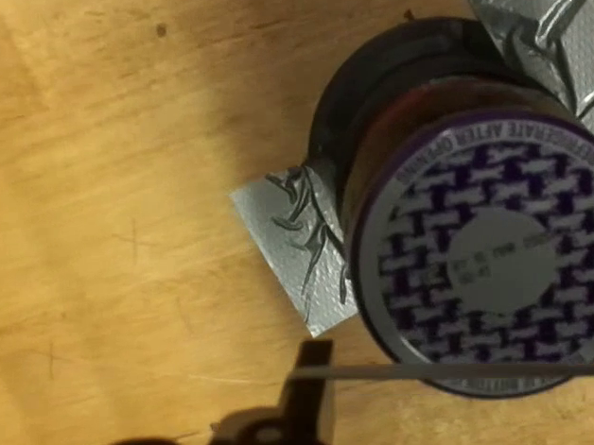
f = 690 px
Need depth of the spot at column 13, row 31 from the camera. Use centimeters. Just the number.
27.5
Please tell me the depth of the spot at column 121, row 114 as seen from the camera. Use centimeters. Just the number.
28.0
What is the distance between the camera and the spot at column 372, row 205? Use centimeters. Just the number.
15.0
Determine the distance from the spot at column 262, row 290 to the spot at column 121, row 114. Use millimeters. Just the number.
88
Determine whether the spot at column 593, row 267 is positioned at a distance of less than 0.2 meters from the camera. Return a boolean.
True
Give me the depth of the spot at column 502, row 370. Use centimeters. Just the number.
15.5
